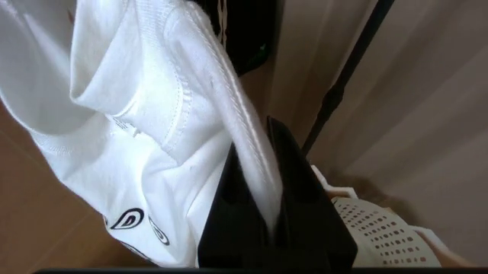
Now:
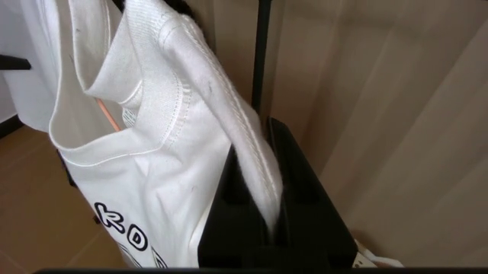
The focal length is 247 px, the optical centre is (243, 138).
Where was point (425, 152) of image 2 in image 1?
out of view
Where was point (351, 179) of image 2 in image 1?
[412, 148]
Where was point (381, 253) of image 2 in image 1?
[415, 222]
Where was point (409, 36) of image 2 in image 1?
out of view
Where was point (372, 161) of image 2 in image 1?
[449, 133]
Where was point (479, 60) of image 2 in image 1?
out of view
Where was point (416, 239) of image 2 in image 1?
[465, 216]
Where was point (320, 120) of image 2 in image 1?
[400, 79]
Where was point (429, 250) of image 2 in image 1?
[475, 229]
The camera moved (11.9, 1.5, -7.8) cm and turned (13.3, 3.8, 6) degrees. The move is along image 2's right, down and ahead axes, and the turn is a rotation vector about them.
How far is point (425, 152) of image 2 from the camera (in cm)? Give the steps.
Match in image 1: out of view, so can't triangulate
Estimated depth ≈ 67.2 cm
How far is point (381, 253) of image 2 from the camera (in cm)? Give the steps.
Match in image 1: (415, 222)
Lens distortion: small
Without the rotation = (415, 222) rotated by (-13.3, -3.8, -6) degrees = (419, 267)
Parallax in x = 419 - 381 = 38 px
Pixels from centre = 419 - 243 = 176 px
Depth = (focal length × move right - pixels from centre × move ahead) / parallax = (247 × 11.9 - 176 × (-7.8)) / 38 = (2939.3 - (-1372.8)) / 38 = 4312.1 / 38 = 113.5 cm
